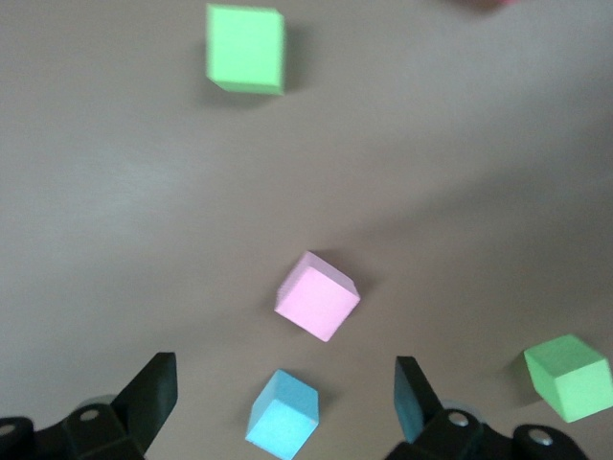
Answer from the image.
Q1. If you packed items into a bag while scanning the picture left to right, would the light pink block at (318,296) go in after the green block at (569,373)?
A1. No.

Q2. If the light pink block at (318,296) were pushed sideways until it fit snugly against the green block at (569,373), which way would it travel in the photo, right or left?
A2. Right.

